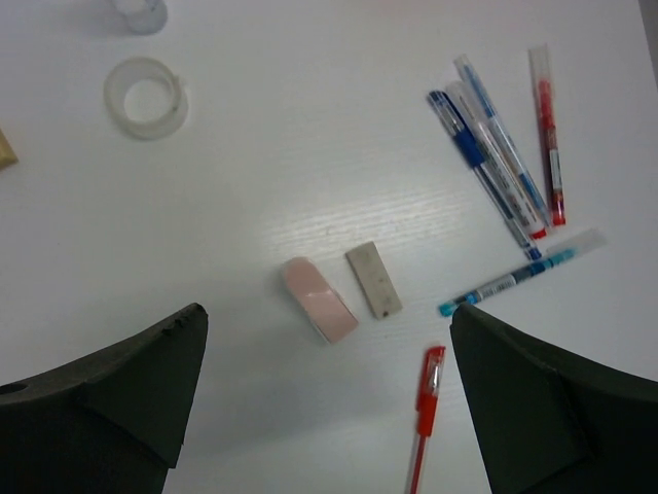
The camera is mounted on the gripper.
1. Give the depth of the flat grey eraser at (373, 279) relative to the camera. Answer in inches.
11.2 in
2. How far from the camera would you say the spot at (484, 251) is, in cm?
30.5 cm
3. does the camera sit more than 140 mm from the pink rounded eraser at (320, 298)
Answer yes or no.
yes
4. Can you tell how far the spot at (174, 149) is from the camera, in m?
0.287 m
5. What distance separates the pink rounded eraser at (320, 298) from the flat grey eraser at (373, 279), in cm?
4.6 cm
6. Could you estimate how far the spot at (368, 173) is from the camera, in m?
0.299 m
